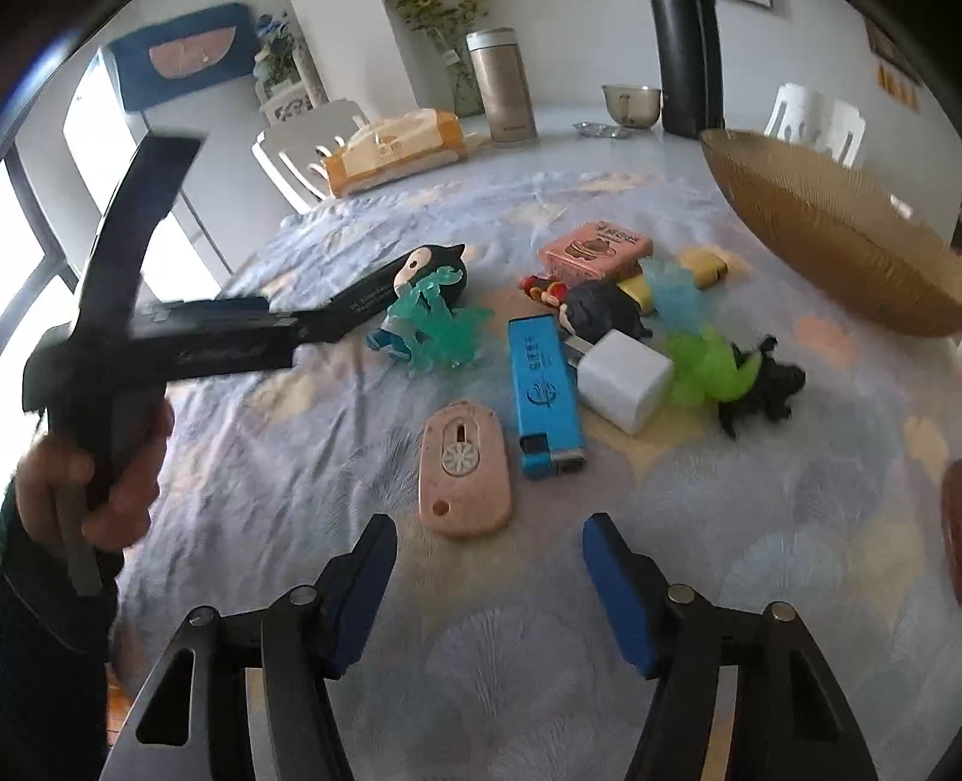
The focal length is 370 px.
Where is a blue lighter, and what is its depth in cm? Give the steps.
Pixel: (545, 390)
Opposite edges: (514, 400), (576, 391)
Size in the image = sqrt((576 - 514)^2 + (400 - 391)^2) = 63 px
True size ≈ 2.5 cm
Depth = focal length * true size / size in the image = 370 * 2.5 / 63 = 14.7 cm
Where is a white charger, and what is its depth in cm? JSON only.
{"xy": [624, 378], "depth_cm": 12.3}
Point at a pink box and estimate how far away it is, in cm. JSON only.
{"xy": [596, 250], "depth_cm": 18.4}
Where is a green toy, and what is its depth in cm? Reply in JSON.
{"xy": [710, 366], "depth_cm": 11.8}
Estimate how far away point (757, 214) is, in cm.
14.5
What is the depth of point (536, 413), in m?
0.140
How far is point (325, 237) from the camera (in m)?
0.324
